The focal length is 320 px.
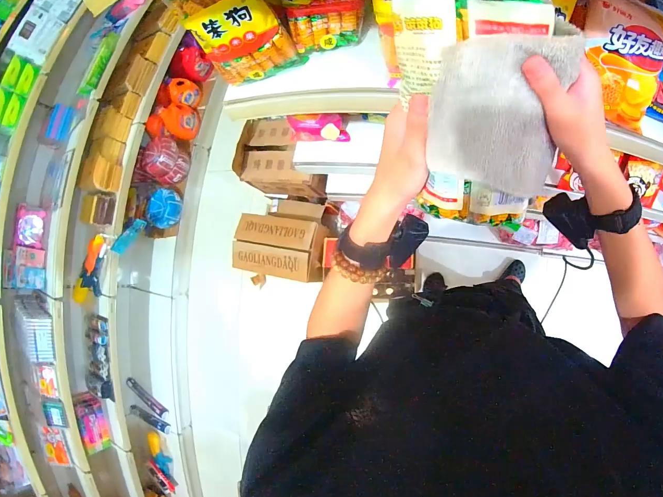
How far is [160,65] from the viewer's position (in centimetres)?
134.9

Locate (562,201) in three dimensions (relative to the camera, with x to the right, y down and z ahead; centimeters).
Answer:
(23.8, -5.5, 27.1)

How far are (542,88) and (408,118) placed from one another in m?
0.117

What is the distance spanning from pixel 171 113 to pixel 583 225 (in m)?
1.847

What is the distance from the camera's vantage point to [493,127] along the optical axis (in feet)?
0.720

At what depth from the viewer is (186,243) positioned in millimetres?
1809

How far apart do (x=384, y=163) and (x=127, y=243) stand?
4.823ft

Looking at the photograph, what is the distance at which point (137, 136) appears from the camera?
1386 mm

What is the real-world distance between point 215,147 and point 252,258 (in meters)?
0.936

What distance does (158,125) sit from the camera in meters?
1.470

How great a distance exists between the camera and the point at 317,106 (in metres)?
0.488

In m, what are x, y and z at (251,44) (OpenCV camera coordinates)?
(-0.131, -0.303, 0.401)

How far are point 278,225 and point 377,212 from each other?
3.512 feet

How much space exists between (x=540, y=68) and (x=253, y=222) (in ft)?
4.314

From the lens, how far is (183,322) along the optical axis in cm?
177.5

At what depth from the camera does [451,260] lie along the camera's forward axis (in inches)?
56.92

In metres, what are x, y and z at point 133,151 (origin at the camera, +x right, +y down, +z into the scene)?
(-1.051, -0.514, 1.392)

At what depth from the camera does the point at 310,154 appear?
33.34 inches
